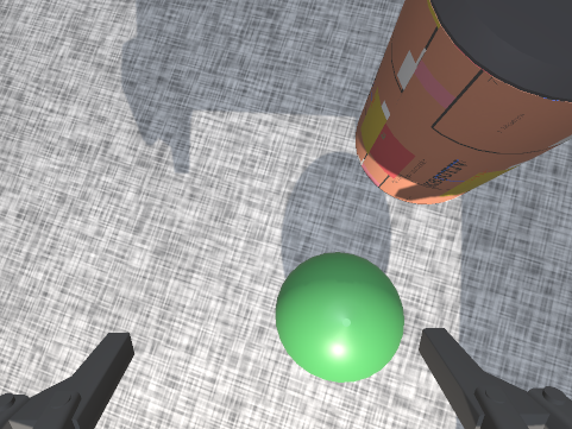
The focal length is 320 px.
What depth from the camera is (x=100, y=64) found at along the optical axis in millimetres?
208

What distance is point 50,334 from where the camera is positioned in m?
0.174

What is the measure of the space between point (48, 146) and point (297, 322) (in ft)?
0.632

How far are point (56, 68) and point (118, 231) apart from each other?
0.120 m

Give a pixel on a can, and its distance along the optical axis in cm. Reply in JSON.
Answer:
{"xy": [503, 64], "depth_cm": 7.9}

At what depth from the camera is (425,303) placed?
0.171 m

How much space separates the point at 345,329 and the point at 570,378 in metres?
0.135

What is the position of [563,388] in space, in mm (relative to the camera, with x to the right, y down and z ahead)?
(138, 88, 161)

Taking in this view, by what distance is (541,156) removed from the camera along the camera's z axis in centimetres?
18.6

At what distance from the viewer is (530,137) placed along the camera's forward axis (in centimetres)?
9.7

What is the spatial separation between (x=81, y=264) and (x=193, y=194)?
7.8 cm

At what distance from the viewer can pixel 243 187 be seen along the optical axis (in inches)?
7.40

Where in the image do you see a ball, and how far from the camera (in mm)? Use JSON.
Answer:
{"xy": [339, 317], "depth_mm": 117}

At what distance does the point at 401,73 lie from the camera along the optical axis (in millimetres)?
110

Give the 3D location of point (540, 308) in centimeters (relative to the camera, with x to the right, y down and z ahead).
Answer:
(13.1, 5.0, 16.9)

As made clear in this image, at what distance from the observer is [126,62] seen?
20.7 cm
